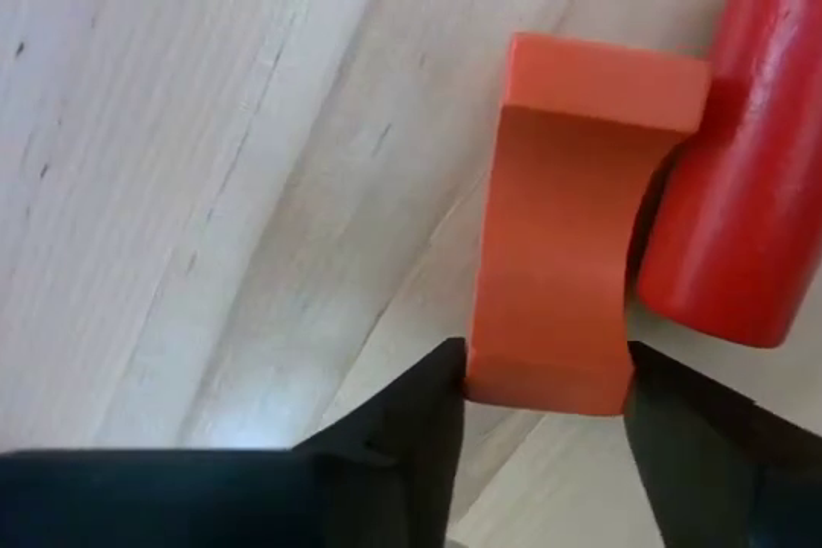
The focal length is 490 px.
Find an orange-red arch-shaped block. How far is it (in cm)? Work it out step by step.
Location: (560, 229)
Opposite edges: (557, 411), (611, 46)
Apparent span = √((611 − 557)² + (411 − 46)²) = 369 px
Real span ≈ 6.3 cm
Distance from the camera = focal length × real span ÷ apparent span = 490 × 6.3 ÷ 369 = 8.4 cm
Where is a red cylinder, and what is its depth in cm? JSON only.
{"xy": [778, 152], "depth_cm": 7.8}
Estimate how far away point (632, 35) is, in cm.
9.6
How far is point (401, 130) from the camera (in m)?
0.102
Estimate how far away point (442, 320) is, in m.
0.117
